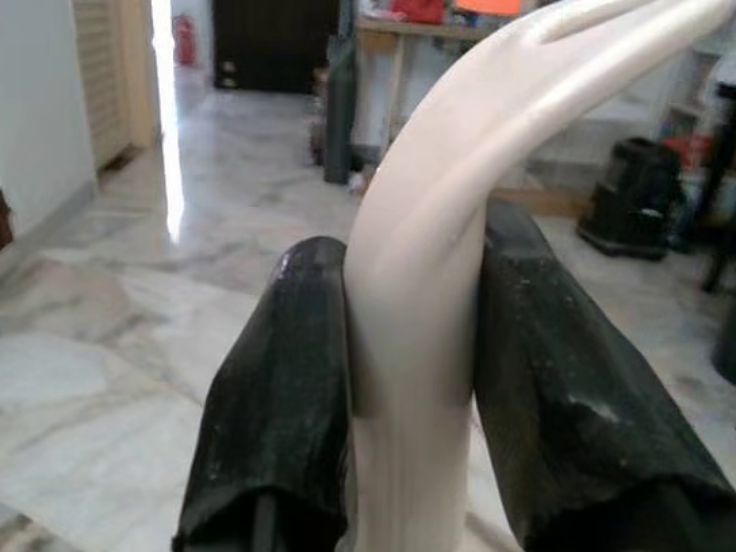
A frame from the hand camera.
- Of the point at <129, 391> and the point at <402, 464>, which has the smaller depth?
- the point at <402, 464>
- Of the point at <108, 355> and the point at <478, 183>, which has the smaller depth?
- the point at <478, 183>
- Of the point at <62, 502> and the point at <148, 390>, which has the smaller depth?
- the point at <62, 502>
- Camera distance of the point at <416, 233>?
- 2.7 inches
- Say how far the point at <62, 502> is from the point at <129, 391>.
- 11.0 inches
- Work out how far the point at <478, 183> is from the point at <108, 355>.
- 52.3 inches
- Length of the straight line joining the point at <402, 464> and the point at <148, 390>?
- 46.4 inches
